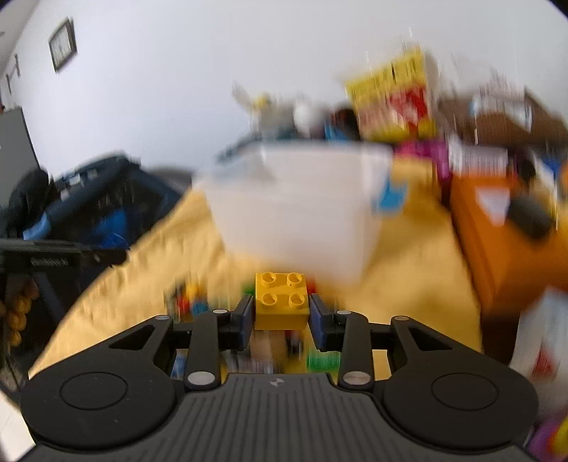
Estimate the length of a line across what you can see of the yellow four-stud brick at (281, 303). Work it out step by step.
True span ≈ 3.1 cm
Opposite edges: (281, 330), (282, 272)
Span in pixels = √((282 - 281)² + (330 - 272)²) = 58 px
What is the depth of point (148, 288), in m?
0.402
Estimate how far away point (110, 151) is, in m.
1.096
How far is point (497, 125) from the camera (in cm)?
32.1
